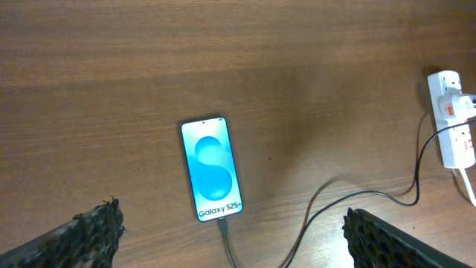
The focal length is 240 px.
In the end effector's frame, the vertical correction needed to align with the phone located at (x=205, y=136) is 10.0cm down.
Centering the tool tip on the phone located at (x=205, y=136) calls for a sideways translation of 5.2cm left.
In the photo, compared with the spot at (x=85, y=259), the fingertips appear higher.
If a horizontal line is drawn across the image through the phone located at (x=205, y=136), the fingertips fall below it.
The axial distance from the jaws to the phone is 27.4cm.
